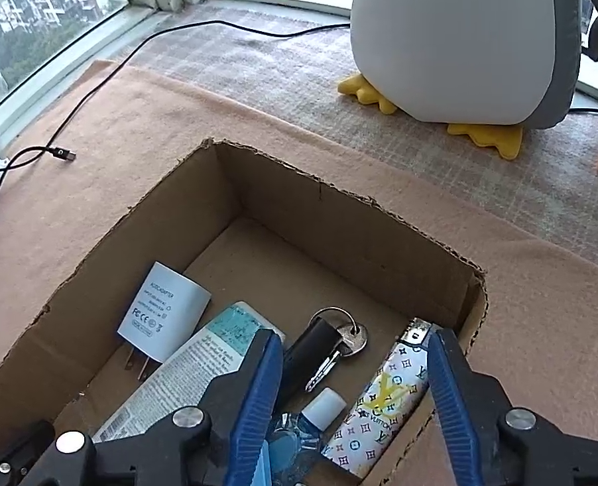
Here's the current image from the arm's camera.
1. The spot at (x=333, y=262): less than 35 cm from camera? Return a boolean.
True
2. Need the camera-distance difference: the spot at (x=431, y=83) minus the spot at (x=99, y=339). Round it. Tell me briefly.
4 cm more distance.
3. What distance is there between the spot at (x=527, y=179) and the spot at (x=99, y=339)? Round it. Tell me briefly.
About 29 cm.
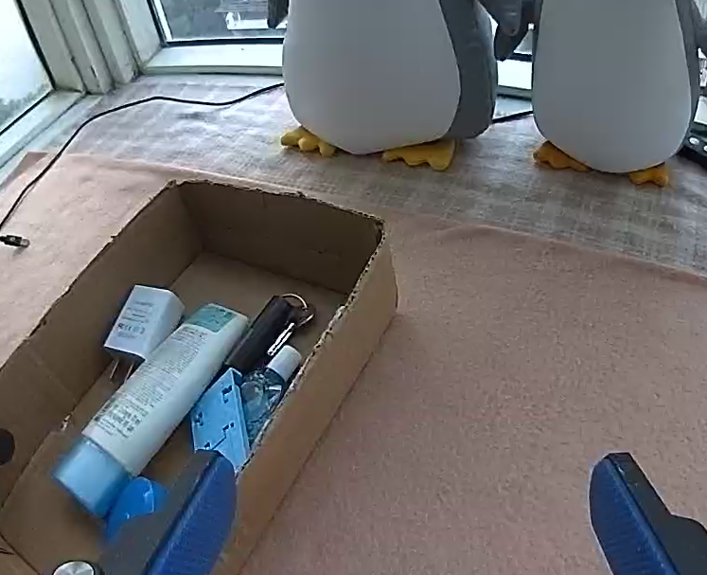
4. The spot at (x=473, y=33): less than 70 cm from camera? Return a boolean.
True
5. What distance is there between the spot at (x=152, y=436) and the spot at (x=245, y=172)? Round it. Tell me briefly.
About 27 cm.
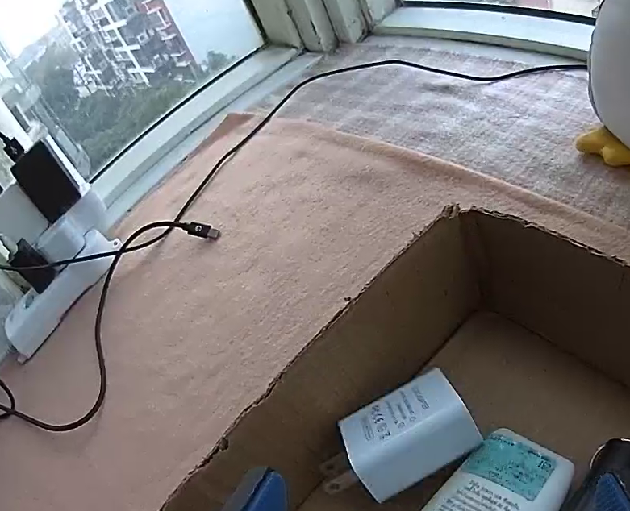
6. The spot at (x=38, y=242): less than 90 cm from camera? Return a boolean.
True
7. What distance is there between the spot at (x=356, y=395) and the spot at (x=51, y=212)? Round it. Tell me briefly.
About 34 cm.
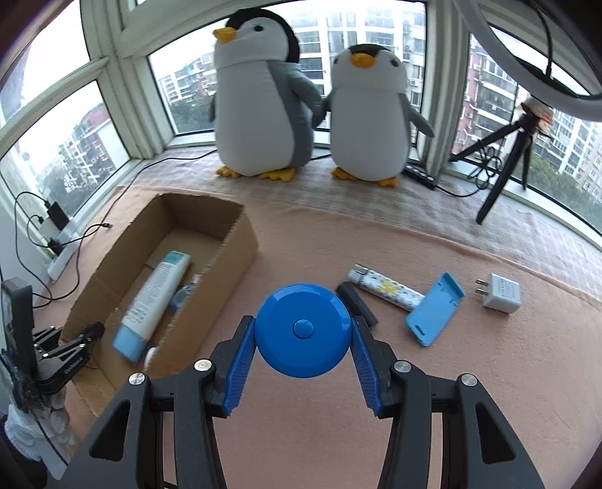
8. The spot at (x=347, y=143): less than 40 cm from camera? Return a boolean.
True
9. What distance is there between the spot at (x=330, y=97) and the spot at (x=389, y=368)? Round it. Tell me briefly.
About 33 cm.
